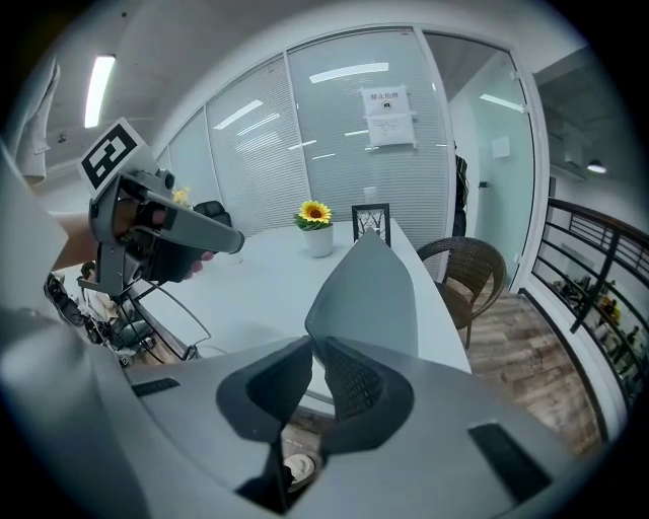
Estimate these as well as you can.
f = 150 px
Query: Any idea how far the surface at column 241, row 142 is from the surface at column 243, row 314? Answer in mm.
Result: 1625 millimetres
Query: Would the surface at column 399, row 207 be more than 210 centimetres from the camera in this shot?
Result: No
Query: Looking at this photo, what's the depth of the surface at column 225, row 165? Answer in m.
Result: 1.301 metres
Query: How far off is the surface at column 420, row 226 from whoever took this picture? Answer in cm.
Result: 106.5 centimetres
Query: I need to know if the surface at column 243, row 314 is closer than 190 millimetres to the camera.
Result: No
